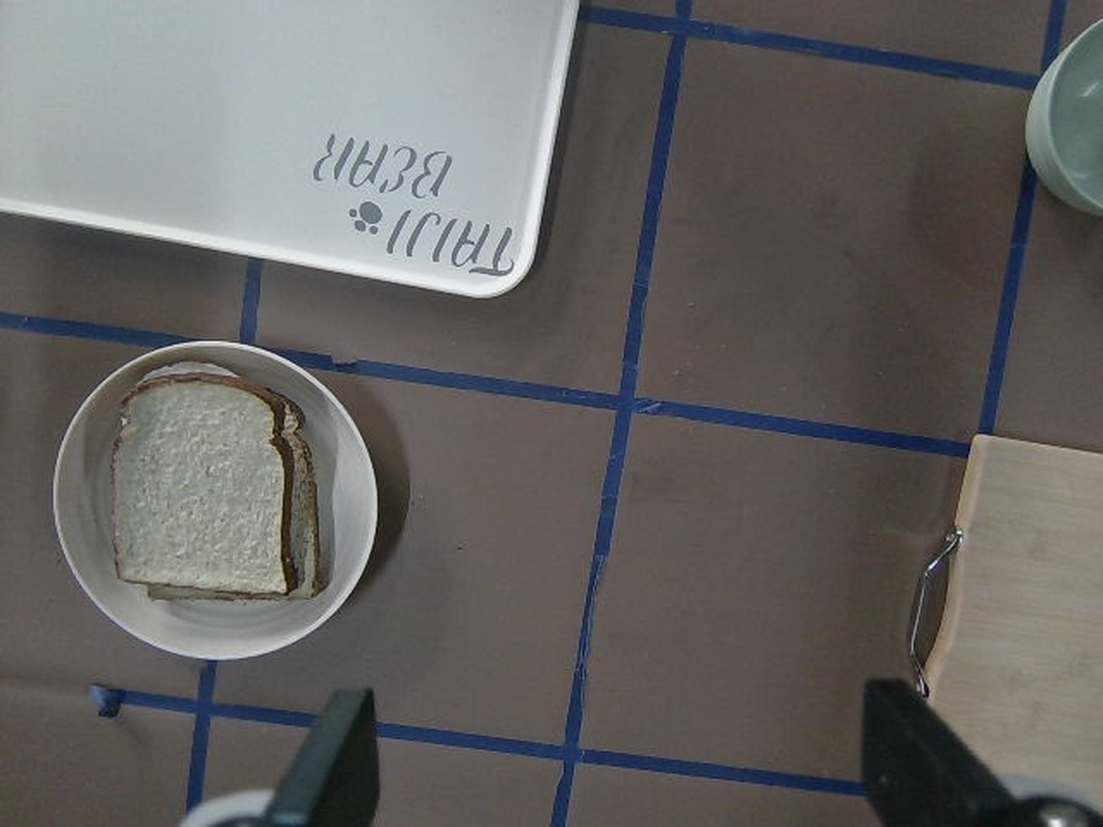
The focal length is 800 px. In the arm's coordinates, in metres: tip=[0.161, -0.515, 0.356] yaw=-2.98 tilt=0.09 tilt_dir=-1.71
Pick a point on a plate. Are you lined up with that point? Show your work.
Plate: at (212, 629)
Where the gripper would land: (561, 488)
Gap right in the picture ~ -0.225 m
Gap up in the picture ~ -0.085 m
Picture right, in the arm's axes = (cos(yaw), sin(yaw)) = (cos(-2.98), sin(-2.98)) = (-0.987, -0.161)
Picture up, in the arm's axes = (-sin(yaw), cos(yaw)) = (0.161, -0.987)
Move = gap right * picture right + gap up * picture up = -0.225 * (-0.987, -0.161) + (-0.085) * (0.161, -0.987) = (0.208, 0.120) m
Target = tip + move = (0.161, -0.515) + (0.208, 0.120) = (0.369, -0.395) m
Distance to move = sqrt(0.208**2 + 0.120**2) = 0.240 m
Lined up (within 0.02 m)? 0.240 >= 0.02, so no
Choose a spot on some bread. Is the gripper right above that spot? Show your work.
Bread: at (212, 469)
Where the gripper would land: (561, 488)
Gap right in the picture ~ -0.205 m
Gap up in the picture ~ 0.020 m
Picture right, in the arm's axes = (cos(yaw), sin(yaw)) = (cos(-2.98), sin(-2.98)) = (-0.987, -0.161)
Picture up, in the arm's axes = (-sin(yaw), cos(yaw)) = (0.161, -0.987)
Move = gap right * picture right + gap up * picture up = -0.205 * (-0.987, -0.161) + 0.020 * (0.161, -0.987) = (0.206, 0.013) m
Target = tip + move = (0.161, -0.515) + (0.206, 0.013) = (0.367, -0.502) m
Distance to move = sqrt(0.206**2 + 0.013**2) = 0.206 m
Lined up (within 0.02 m)? 0.206 >= 0.02, so no
